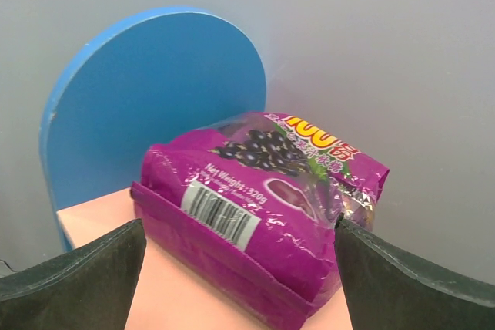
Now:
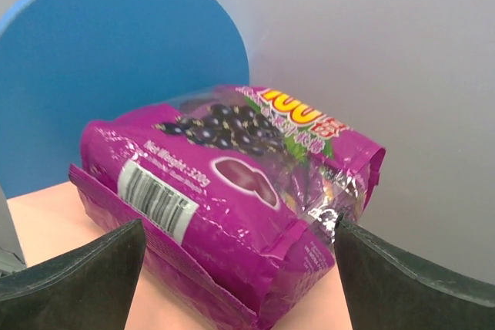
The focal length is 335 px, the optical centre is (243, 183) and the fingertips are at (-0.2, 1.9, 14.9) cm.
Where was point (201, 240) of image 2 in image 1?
[263, 248]
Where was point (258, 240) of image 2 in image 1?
[312, 247]
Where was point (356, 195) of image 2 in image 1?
[371, 209]
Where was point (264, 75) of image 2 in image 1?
[280, 101]
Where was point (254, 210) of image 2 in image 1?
[304, 223]
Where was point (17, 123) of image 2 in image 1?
[77, 144]
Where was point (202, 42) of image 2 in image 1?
[233, 73]
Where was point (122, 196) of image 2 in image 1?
[186, 211]
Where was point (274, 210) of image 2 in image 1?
[315, 222]
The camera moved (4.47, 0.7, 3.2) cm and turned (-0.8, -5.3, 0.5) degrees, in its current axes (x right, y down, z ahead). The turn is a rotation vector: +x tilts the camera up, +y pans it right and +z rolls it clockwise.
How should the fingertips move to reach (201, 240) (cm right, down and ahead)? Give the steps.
Same point in image 1: (263, 248)
Lens distortion: small
Without the rotation = (263, 248) rotated by (0.8, 5.3, -0.5) degrees = (295, 243)
Disparity in x = 295 - 201 = 94 px
Pixels from centre = 295 - 243 = 52 px
Depth = (focal length · move right - pixels from centre · move ahead) / disparity = (335 · 4.47 - 52 · 3.2) / 94 = (1497.45 - 166.4) / 94 = 1331.05 / 94 = 14.2 cm
Right of the camera = (x - centre x) · depth / focal length = (201 - 243) · 14.2 / 335 = -1.8 cm
Down from the camera = (y - centre y) · depth / focal length = (240 - 183) · 14.2 / 335 = 2.4 cm
Offset = (right, down, depth) - fingertips = (-1.8, 2.4, 14.2) - (-0.2, 1.9, 14.9) = (-1.6, 0.5, -0.7) cm
Would the fingertips close on that exact spot? yes
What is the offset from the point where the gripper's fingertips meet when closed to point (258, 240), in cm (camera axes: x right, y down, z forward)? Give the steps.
Same point in image 1: (312, 247)
Lens distortion: small
Without the rotation = (312, 247) rotated by (0.8, 5.3, -0.5) degrees = (345, 243)
Disparity in x = 345 - 258 = 87 px
Pixels from centre = 345 - 243 = 102 px
Depth = (focal length · move right - pixels from centre · move ahead) / disparity = (335 · 4.47 - 102 · 3.2) / 87 = (1497.45 - 326.4) / 87 = 1171.05 / 87 = 13.5 cm
Right of the camera = (x - centre x) · depth / focal length = (258 - 243) · 13.5 / 335 = 0.6 cm
Down from the camera = (y - centre y) · depth / focal length = (240 - 183) · 13.5 / 335 = 2.3 cm
Offset = (right, down, depth) - fingertips = (0.6, 2.3, 13.5) - (-0.2, 1.9, 14.9) = (0.8, 0.4, -1.4) cm
Would the fingertips close on that exact spot? yes
